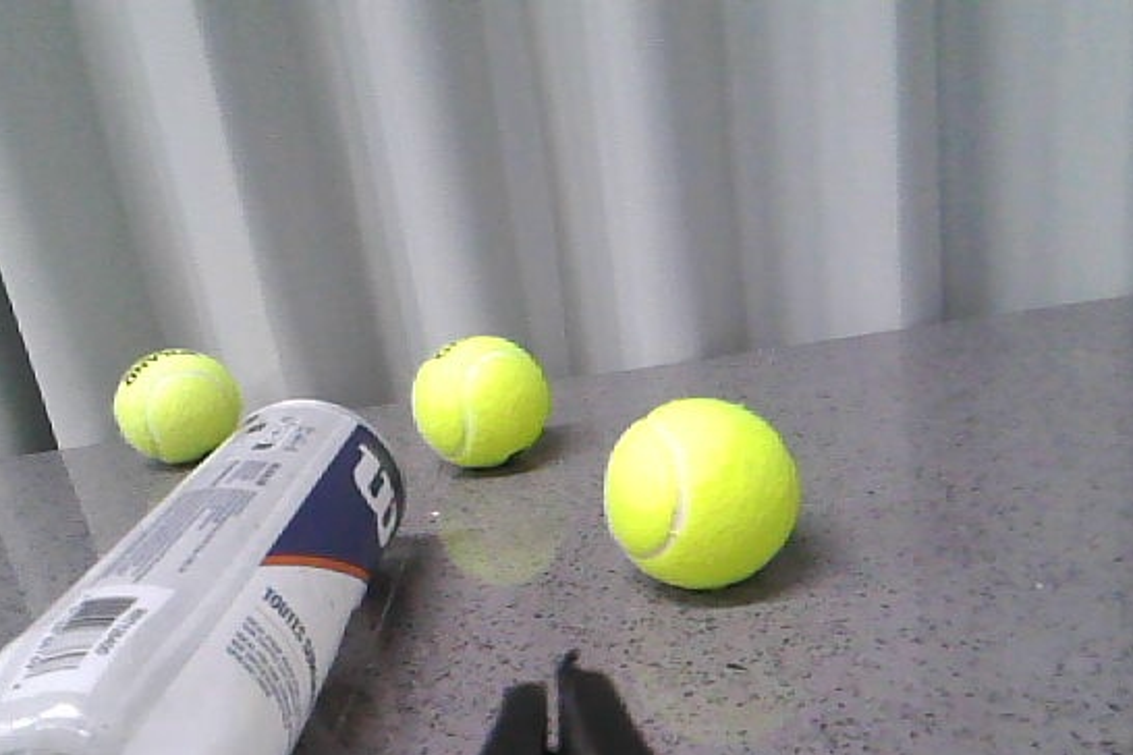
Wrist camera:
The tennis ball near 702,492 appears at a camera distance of 13.0 inches.
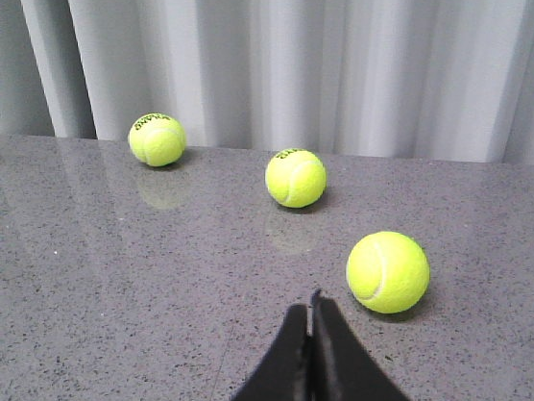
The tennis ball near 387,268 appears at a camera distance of 14.4 inches.
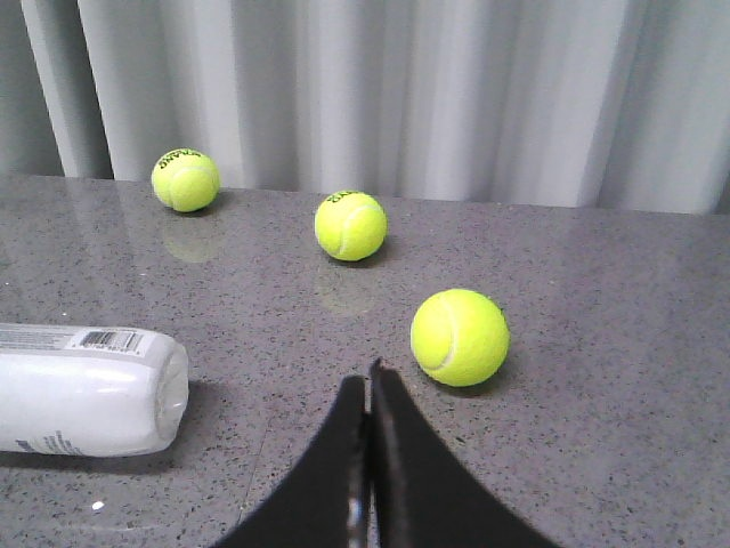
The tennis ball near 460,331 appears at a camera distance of 14.4 inches.
